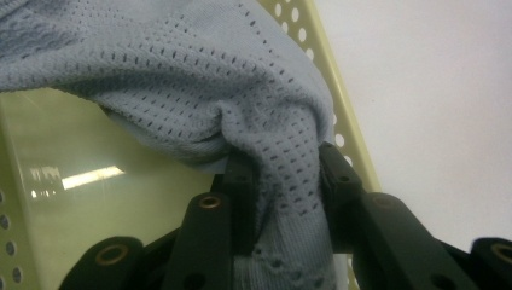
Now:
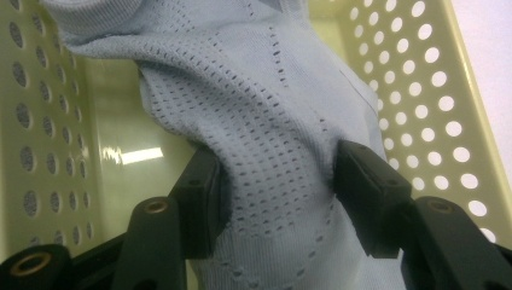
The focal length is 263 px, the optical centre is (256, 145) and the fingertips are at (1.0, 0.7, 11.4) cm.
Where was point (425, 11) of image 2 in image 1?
[299, 17]
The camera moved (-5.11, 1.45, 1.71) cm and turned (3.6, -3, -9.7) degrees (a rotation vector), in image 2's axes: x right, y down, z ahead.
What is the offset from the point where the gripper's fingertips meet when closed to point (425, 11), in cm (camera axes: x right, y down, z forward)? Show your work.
In image 1: (299, 17)
Lens distortion: small
With the camera's turn undone = (299, 17) rotated by (-3.6, 3, 9.7) degrees = (331, 45)
Disparity in x = 331 - 425 = -94 px
Pixels from centre = 331 - 256 = 75 px
Depth = (focal length × move right - pixels from centre × move ahead) / disparity = (263 × (-5.11) - 75 × 1.71) / (-94) = (-1343.93 - 128.25) / (-94) = -1472.18 / (-94) = 15.7 cm
Right of the camera ≈ 10.3 cm
Down from the camera ≈ -8.1 cm
Offset = (right, down, depth) - fingertips = (10.3, -8.1, 15.7) - (1.0, 0.7, 11.4) = (9.3, -8.8, 4.3) cm
Would closing now pinch that exact spot? no
